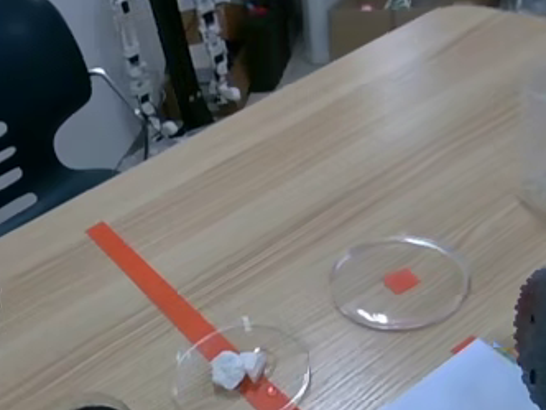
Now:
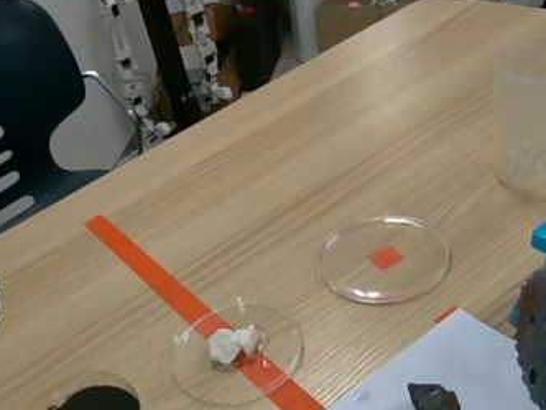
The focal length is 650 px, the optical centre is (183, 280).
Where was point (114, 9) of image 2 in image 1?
[124, 5]
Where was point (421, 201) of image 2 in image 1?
[438, 221]
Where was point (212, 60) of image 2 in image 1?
[222, 59]
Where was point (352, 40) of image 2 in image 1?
[368, 47]
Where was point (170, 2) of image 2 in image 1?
[181, 0]
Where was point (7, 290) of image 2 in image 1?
[5, 295]
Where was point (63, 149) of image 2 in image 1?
[67, 147]
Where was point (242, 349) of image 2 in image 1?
[247, 374]
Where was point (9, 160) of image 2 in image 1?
[12, 157]
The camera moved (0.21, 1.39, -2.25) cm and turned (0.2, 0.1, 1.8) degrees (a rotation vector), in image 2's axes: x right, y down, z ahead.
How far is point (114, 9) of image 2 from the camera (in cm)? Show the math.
Match in image 1: (124, 5)
Lens distortion: small
Corrected for the turn = (124, 5) rotated by (-0.2, -0.1, -1.8) degrees = (114, 10)
Disparity in y = 10 - 9 = 1 px, too small to triangulate
Depth ≈ 187.2 cm
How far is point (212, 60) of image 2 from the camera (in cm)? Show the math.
Match in image 1: (222, 59)
Lens distortion: small
Corrected for the turn = (222, 59) rotated by (-0.2, -0.1, -1.8) degrees = (214, 60)
Disparity in x = 214 - 212 = 2 px, too small to triangulate
Depth ≈ 220.2 cm
